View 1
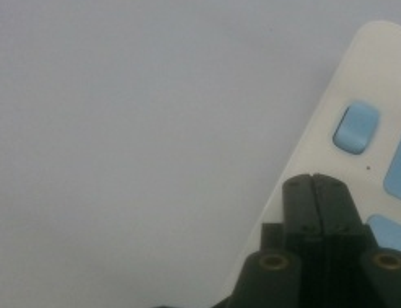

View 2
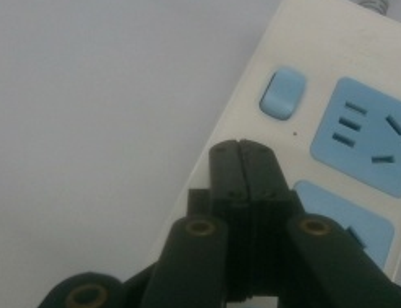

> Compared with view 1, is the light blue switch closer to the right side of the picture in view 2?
no
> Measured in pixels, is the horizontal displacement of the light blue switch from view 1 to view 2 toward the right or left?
left
